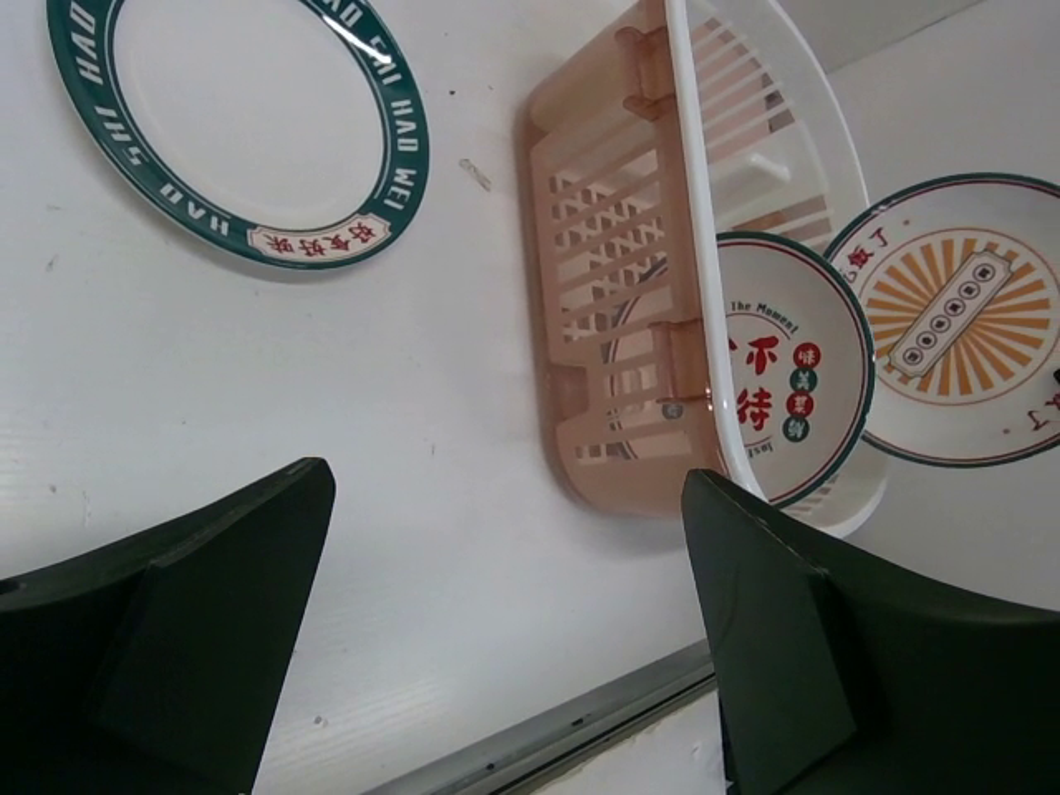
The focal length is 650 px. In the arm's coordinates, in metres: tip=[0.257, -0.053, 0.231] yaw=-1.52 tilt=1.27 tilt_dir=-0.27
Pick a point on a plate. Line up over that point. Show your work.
Plate: pixel (262, 120)
Going straight down, the gripper lands at: (186, 520)
Offset right in the picture ≈ 0.007 m
Offset up in the picture ≈ 0.215 m
Picture right, in the arm's axes = (cos(yaw), sin(yaw)) = (cos(-1.52), sin(-1.52)) = (0.051, -0.999)
Picture up, in the arm's axes = (-sin(yaw), cos(yaw)) = (0.999, 0.051)
Move = offset right · picture right + offset up · picture up = 0.007 · (0.051, -0.999) + 0.215 · (0.999, 0.051) = (0.215, 0.004) m
New position = tip + move = (0.257, -0.053) + (0.215, 0.004) = (0.472, -0.049) m
Distance to move = √(0.215² + 0.004²) = 0.215 m
Lined up already (within 0.02 m)? 0.215 ≥ 0.02, so no
